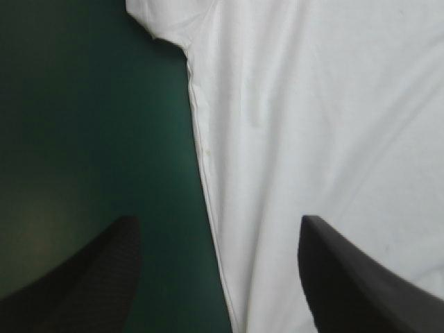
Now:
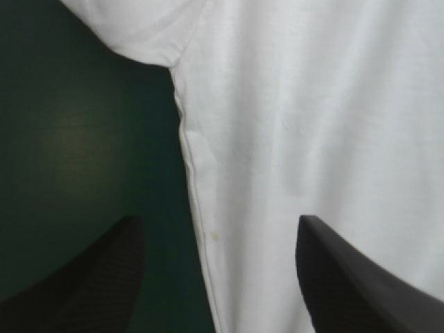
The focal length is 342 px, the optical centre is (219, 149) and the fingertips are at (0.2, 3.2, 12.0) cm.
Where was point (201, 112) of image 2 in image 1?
[201, 75]
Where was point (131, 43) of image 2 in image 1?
[168, 31]
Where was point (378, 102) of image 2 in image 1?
[295, 72]
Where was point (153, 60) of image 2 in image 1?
[178, 41]
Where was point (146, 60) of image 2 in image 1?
[174, 41]
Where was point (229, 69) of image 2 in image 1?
[215, 55]
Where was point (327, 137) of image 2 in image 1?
[270, 93]
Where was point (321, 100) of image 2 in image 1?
[265, 71]
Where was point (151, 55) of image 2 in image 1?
[177, 39]
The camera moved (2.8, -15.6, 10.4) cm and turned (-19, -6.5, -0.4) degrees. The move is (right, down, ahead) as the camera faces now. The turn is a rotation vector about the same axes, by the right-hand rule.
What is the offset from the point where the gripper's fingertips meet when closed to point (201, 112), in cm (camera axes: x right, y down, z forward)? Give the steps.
Same point in image 1: (201, 75)
Lens distortion: small
Corrected for the turn = (201, 75) rotated by (19, 6.5, 0.4) degrees = (241, -58)
Shift in y = -58 - 112 = -170 px
Pixels from centre = -58 - 149 = -207 px
Depth = (focal length * move down - pixels from centre * move ahead) / shift = (342 * (-15.6) - (-207) * 10.4) / (-170) = (-5335.2 - (-2152.8)) / (-170) = -3182.4 / (-170) = 18.7 cm
Right of the camera = (x - centre x) * depth / focal length = (201 - 219) * 18.7 / 342 = -1.0 cm
Down from the camera = (y - centre y) * depth / focal length = (112 - 149) * 18.7 / 342 = -2.0 cm
Offset = (right, down, depth) - fingertips = (-1.0, -2.0, 18.7) - (0.2, 3.2, 12.0) = (-1.2, -5.2, 6.7) cm
Is that point where the fingertips would close? no
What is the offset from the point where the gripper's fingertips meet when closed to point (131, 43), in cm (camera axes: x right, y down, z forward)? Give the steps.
Same point in image 1: (168, 31)
Lens distortion: small
Corrected for the turn = (168, 31) rotated by (19, 6.5, 0.4) degrees = (203, -116)
Shift in y = -116 - 43 = -159 px
Pixels from centre = -116 - 149 = -265 px
Depth = (focal length * move down - pixels from centre * move ahead) / shift = (342 * (-15.6) - (-265) * 10.4) / (-159) = (-5335.2 - (-2756)) / (-159) = -2579.2 / (-159) = 16.2 cm
Right of the camera = (x - centre x) * depth / focal length = (131 - 219) * 16.2 / 342 = -4.2 cm
Down from the camera = (y - centre y) * depth / focal length = (43 - 149) * 16.2 / 342 = -5.0 cm
Offset = (right, down, depth) - fingertips = (-4.2, -5.0, 16.2) - (0.2, 3.2, 12.0) = (-4.4, -8.2, 4.2) cm
Is that point where the fingertips would close? no
